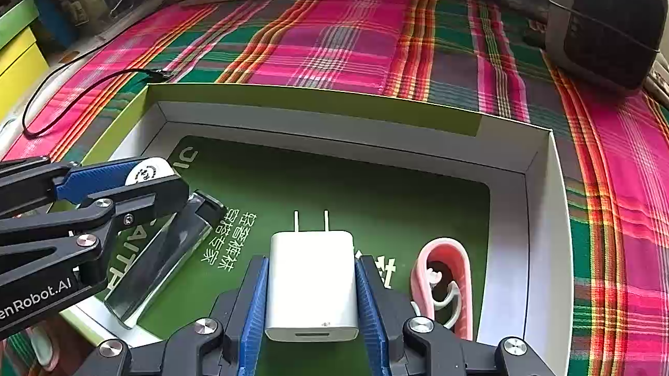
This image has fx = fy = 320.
What would you say the width of the white charger plug is?
Answer:
Approximately 3.2 cm
Find the real distance, not the image one, between the pink clip at (445, 278) and the white charger plug at (311, 286).
Answer:
Approximately 5.2 cm
